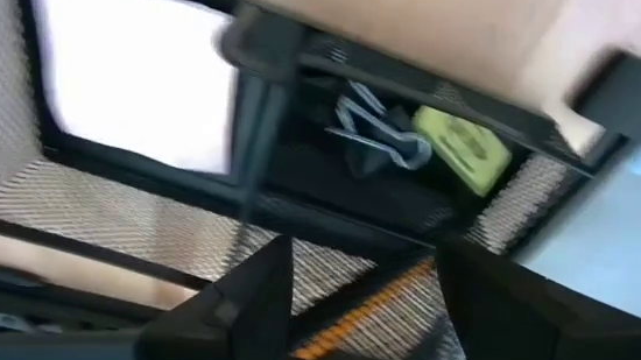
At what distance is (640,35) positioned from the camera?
0.122 meters

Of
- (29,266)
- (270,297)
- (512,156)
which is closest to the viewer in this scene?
(270,297)

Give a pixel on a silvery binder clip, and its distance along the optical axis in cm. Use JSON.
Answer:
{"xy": [373, 135], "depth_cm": 14.4}

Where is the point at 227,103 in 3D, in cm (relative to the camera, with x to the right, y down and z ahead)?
(-3.5, -2.9, 14.2)

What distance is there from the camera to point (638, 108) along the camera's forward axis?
5.14 inches

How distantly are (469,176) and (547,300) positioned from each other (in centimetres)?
7.9

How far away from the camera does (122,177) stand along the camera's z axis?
179 mm

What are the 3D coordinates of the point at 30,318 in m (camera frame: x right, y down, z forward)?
(-0.191, 0.091, 0.249)

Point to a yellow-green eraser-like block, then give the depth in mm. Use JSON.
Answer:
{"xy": [463, 150], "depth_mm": 137}

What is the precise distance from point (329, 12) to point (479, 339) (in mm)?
109

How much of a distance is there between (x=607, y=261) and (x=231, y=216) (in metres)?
0.196

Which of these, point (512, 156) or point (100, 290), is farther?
point (100, 290)

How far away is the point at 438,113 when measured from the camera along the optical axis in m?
0.134

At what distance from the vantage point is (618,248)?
0.186 m

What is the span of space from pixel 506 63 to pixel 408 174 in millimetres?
55

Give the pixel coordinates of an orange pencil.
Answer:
[365, 315]

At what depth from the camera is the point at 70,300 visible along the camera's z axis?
248mm

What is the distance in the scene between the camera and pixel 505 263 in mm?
82

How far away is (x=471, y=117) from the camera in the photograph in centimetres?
11.1

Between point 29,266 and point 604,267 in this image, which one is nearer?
point 604,267
